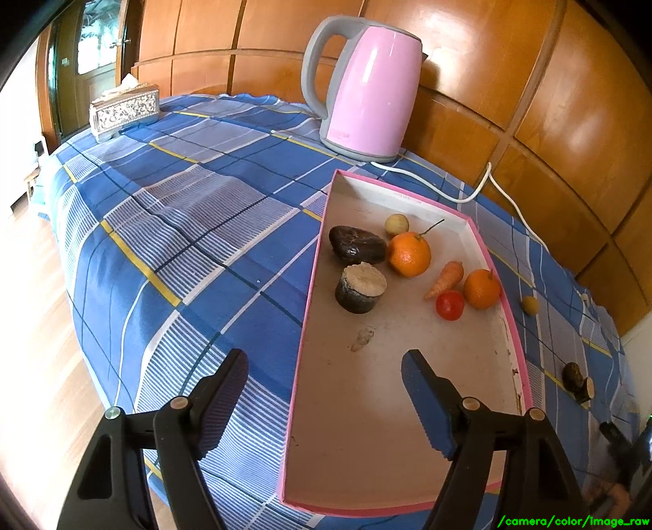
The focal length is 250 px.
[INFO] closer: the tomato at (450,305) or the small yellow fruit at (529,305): The tomato
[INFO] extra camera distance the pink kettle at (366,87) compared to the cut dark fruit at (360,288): 11.3 cm
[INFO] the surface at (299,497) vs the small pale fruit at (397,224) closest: The surface at (299,497)
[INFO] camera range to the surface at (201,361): 14.4 cm
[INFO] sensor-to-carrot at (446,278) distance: 21.9 cm
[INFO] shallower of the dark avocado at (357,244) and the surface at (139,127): The dark avocado at (357,244)
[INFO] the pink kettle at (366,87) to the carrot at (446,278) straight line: 29.8 cm
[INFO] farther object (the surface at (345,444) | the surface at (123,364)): The surface at (123,364)
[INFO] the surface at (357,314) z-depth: 18.6 cm
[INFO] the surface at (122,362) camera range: 15.4 cm
